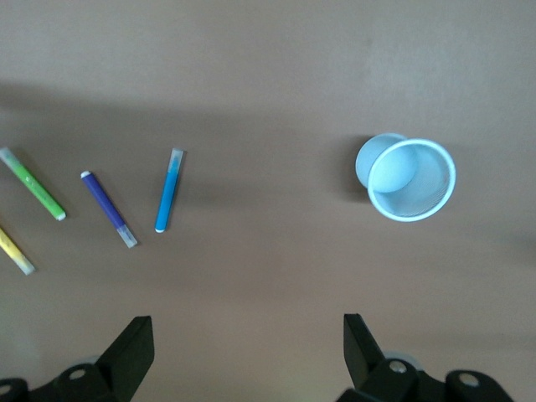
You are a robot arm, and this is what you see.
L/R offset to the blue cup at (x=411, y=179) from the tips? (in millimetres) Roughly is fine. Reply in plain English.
The lateral move that lines the hand up with the blue cup at (x=411, y=179) is 198 millimetres right.

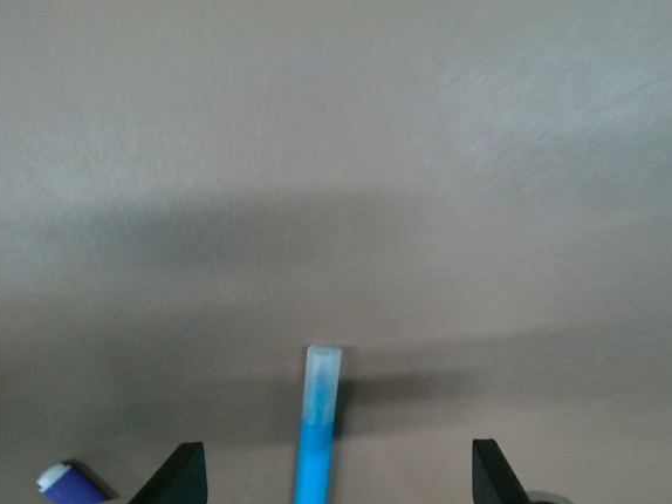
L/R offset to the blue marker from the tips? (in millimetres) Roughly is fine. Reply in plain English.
The lateral move that lines the hand up with the blue marker is 15 millimetres left.

